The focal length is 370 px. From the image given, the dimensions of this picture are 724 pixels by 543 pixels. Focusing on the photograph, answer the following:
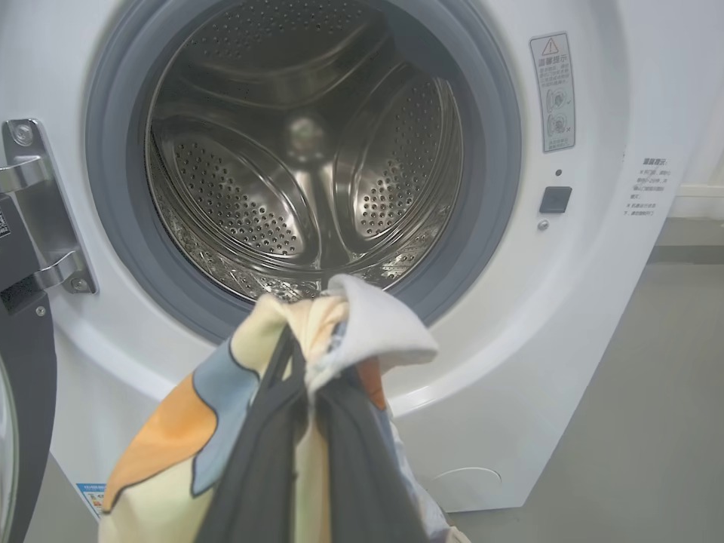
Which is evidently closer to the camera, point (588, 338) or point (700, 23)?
point (700, 23)

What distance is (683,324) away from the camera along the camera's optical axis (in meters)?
0.95

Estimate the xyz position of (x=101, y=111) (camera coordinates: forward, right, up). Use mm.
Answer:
(222, -172, 106)

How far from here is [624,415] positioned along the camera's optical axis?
70.2cm

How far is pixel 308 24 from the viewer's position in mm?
452

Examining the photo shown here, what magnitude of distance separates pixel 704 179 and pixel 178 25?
165.1 centimetres

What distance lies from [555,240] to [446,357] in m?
0.15

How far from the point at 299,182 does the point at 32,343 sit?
41.8cm

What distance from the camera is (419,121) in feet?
1.89

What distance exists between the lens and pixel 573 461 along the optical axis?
614mm

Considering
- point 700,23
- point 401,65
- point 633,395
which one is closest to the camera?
point 700,23

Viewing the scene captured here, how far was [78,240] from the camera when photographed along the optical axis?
0.26 m

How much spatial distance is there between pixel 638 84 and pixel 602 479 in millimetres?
575

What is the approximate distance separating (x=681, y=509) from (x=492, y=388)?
16.74 inches

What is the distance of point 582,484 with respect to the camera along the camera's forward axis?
0.58 m

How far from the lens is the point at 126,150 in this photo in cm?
24.0

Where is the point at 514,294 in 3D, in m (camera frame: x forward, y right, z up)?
(0.358, 0.138, -0.021)

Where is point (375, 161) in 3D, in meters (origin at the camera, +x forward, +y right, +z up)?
(0.598, 0.021, 0.176)

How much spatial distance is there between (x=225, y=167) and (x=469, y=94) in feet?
1.33

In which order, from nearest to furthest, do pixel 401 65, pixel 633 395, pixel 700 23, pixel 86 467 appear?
pixel 700 23 → pixel 86 467 → pixel 401 65 → pixel 633 395

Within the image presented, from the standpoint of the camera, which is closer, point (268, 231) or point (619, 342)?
point (268, 231)

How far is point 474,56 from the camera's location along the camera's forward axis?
9.83 inches

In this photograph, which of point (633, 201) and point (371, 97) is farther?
point (371, 97)
